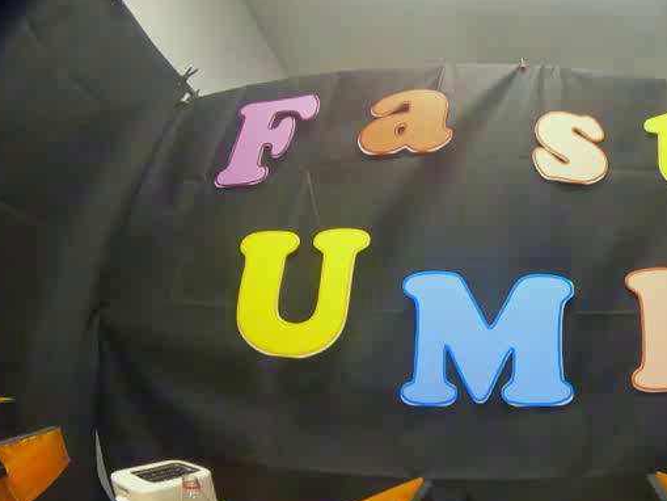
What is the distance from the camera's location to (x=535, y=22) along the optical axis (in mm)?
1625

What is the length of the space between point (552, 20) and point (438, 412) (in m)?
1.986

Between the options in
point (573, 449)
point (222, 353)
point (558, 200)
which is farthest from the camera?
point (222, 353)

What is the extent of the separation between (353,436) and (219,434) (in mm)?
370

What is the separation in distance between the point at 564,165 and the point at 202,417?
1.081 m

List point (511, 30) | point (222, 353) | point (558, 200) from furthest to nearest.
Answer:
point (511, 30) → point (222, 353) → point (558, 200)

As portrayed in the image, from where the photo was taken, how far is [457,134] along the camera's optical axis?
3.079 feet

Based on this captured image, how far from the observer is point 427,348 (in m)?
0.773

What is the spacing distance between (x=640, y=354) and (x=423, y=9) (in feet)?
6.432

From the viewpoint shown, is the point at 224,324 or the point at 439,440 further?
the point at 224,324

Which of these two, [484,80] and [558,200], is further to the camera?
[484,80]

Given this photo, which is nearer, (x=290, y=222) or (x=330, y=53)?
(x=290, y=222)

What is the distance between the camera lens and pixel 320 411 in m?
0.838

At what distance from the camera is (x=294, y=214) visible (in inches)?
40.73

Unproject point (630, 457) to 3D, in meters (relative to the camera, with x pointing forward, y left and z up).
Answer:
(0.528, -0.504, -0.433)

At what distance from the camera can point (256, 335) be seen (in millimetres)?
958

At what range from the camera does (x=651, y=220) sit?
0.661m

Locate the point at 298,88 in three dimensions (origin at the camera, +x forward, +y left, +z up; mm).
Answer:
(1251, 163, 562)

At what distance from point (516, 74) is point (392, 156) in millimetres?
428

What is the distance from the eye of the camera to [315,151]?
109.9 centimetres

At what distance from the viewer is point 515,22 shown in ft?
5.458

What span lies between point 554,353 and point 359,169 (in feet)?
2.132

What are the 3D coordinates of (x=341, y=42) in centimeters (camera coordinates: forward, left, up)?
(200.6, 9.6, 121.9)
